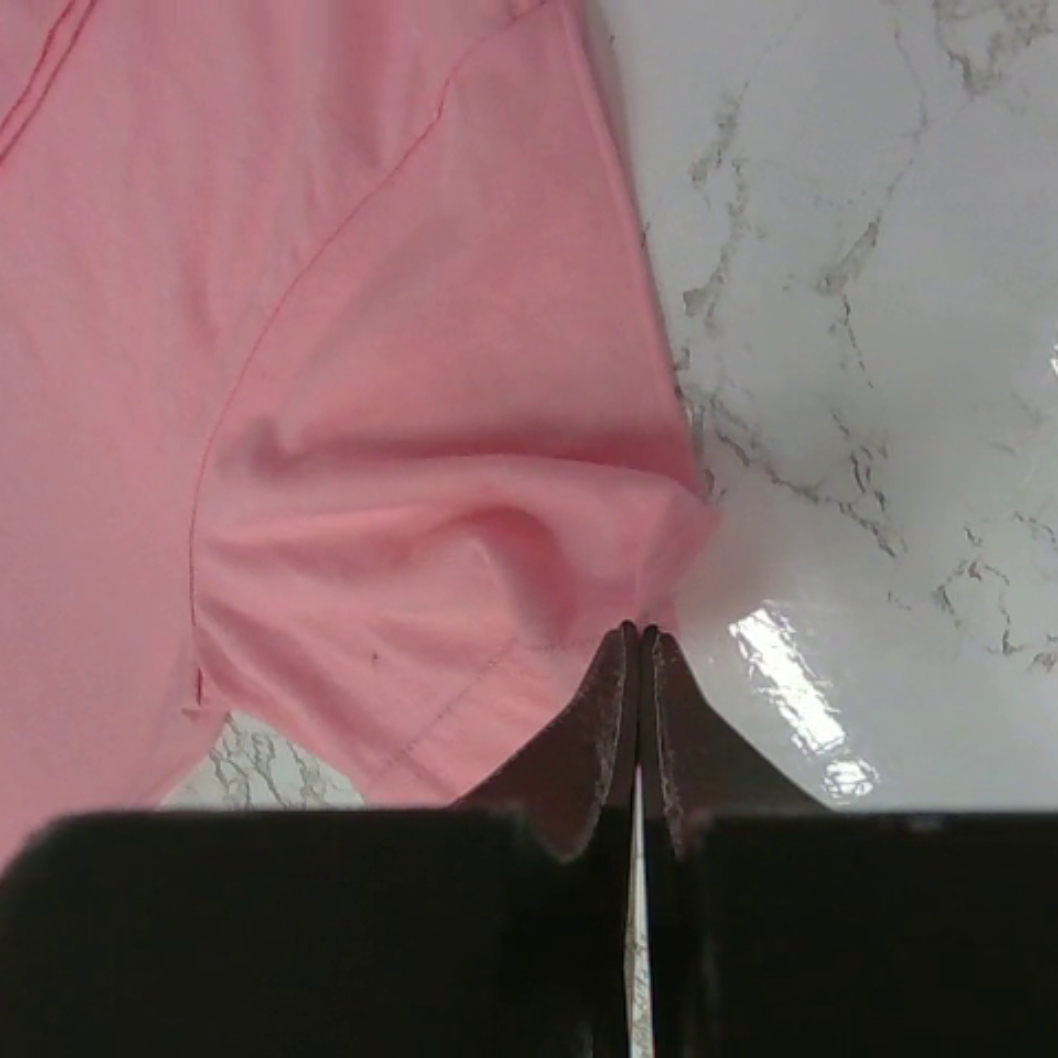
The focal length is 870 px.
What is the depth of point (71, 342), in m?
0.230
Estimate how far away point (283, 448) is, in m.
0.211
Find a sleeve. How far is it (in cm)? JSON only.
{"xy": [452, 483], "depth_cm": 19.5}
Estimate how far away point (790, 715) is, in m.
0.194
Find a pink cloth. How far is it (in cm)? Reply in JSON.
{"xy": [320, 452], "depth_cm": 20.7}
